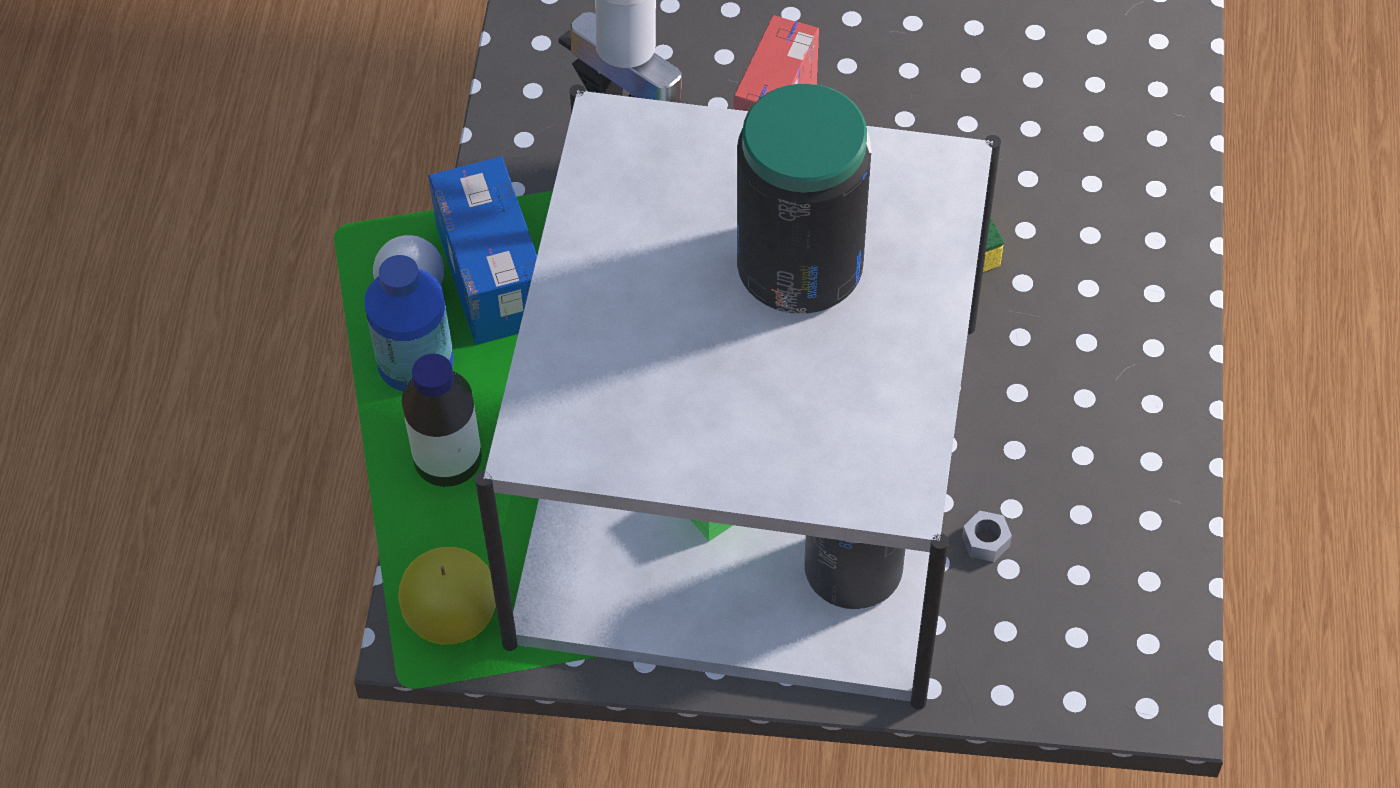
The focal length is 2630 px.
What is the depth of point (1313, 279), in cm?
304.3
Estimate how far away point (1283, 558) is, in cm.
284.7
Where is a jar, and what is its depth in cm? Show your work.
Location: (802, 198)
Edge pixels: (737, 198), (867, 198)
Apparent size = 867 - 737 = 130 px
Physical size ~ 8.6 cm
Distance = focal length * physical size / apparent size = 2630 * 8.6 / 130 = 174.0 cm
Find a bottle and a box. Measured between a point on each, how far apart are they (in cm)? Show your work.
Bottle: pixel (441, 422), depth ~ 196.1 cm
Box: pixel (485, 245), depth ~ 207.2 cm
Offset in the image plane ~ 14.0 cm
Depth offset = 207.2 - 196.1 = 11.1 cm
Total distance = sqrt(offset in the image plane**2 + depth offset**2) = sqrt(14.0**2 + 11.1**2) = 17.9 cm
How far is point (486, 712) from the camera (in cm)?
276.0
